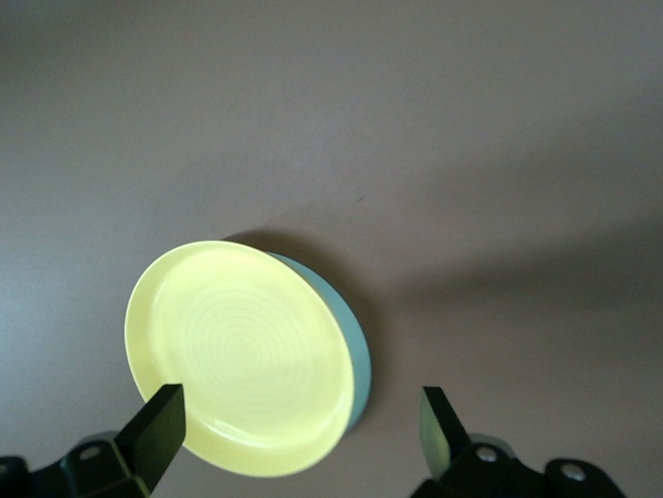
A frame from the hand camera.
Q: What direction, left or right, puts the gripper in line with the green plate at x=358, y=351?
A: Right
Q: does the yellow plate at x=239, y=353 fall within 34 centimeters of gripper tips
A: Yes
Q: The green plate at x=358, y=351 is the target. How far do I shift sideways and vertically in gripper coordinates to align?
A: Right: 2.9 centimeters and down: 2.3 centimeters
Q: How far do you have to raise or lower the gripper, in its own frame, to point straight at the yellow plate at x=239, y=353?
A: Down: 3.1 centimeters
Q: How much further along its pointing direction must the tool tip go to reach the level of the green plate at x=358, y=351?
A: About 11.2 centimeters
